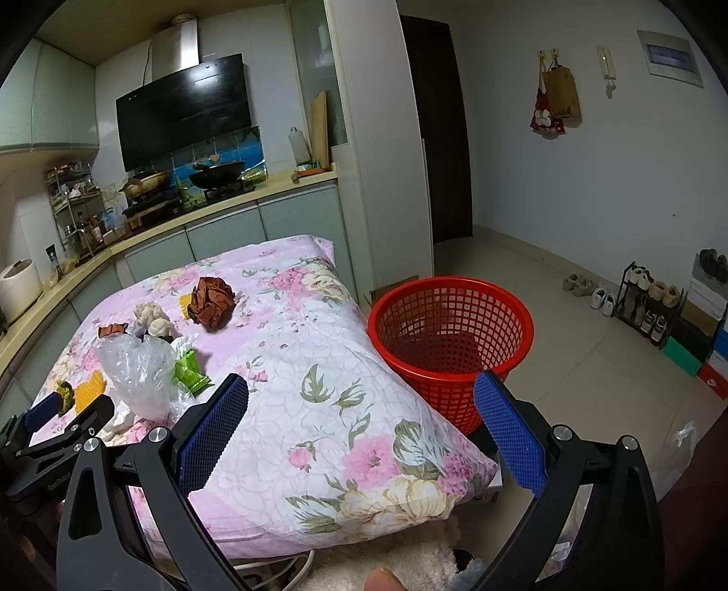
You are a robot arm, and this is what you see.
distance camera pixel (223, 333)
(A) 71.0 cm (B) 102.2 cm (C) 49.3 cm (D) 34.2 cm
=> D
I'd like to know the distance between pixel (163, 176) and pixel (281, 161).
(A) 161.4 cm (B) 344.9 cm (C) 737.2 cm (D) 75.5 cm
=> D
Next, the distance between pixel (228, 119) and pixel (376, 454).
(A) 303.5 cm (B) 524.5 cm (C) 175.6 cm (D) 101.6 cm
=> C
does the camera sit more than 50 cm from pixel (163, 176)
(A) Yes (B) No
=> A
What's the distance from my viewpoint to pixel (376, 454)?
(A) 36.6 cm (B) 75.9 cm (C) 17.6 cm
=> C
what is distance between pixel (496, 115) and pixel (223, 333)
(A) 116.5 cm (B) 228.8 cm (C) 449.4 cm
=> B
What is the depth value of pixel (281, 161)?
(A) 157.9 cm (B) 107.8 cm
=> A
